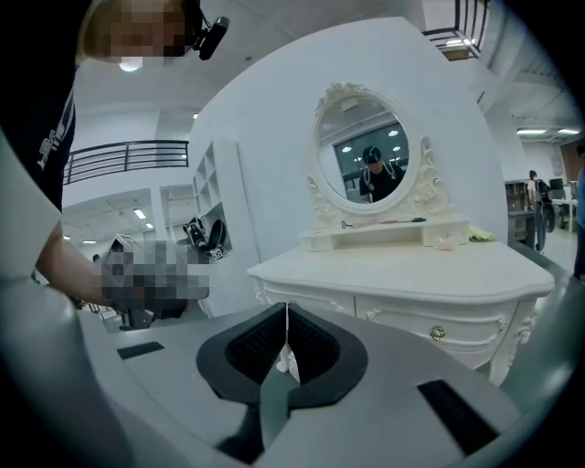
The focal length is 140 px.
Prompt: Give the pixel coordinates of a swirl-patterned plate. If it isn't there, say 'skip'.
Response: skip

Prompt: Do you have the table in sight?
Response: Yes.

